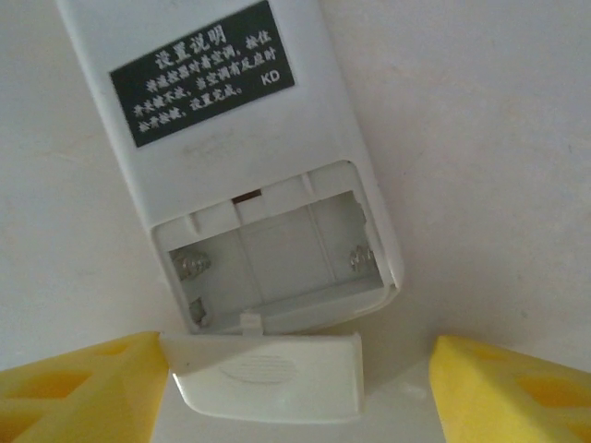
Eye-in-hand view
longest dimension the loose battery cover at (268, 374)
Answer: 4.6cm.
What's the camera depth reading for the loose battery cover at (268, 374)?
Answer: 8.5cm.
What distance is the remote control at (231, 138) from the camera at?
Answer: 7.6cm.
